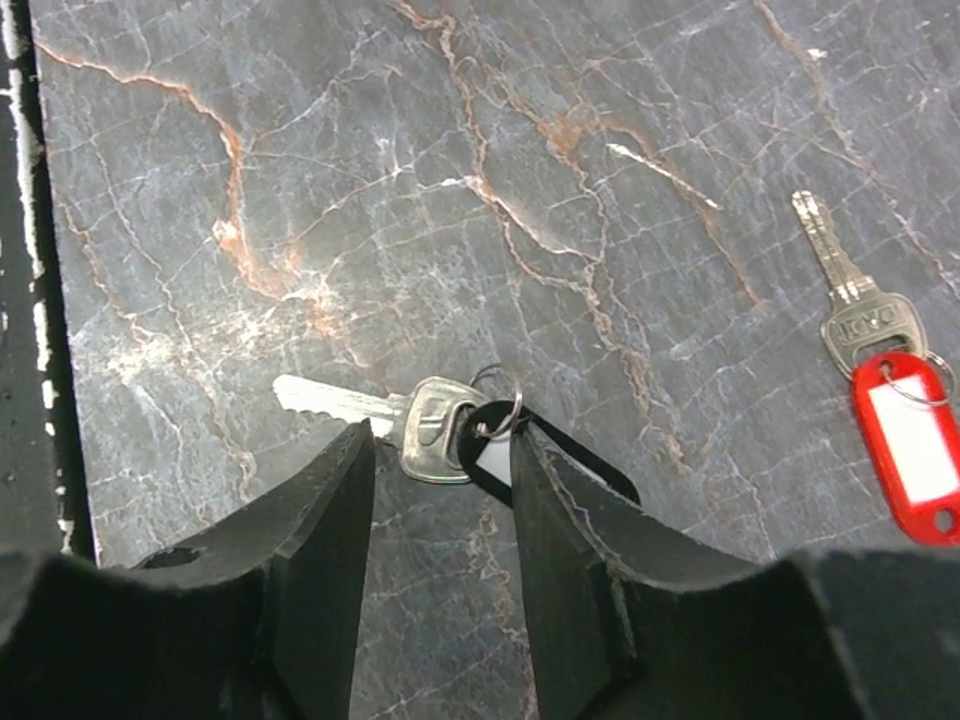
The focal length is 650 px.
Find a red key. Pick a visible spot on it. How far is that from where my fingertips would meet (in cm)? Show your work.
Where the fingertips would meet: at (441, 435), depth ≈ 15.0 cm
Red key: at (912, 435), depth ≈ 15.7 cm
Forward = object depth - fingertip depth = 15.7 - 15.0 = 0.7 cm
Right of the fingertips ≈ 11.5 cm
Down from the fingertips ≈ 0.1 cm
Total distance = √(forward² + right² + down²) = √(0.7² + 11.5² + 0.1²) = 11.5 cm
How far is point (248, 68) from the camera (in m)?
0.175
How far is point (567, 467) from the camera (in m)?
0.112
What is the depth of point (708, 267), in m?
0.169
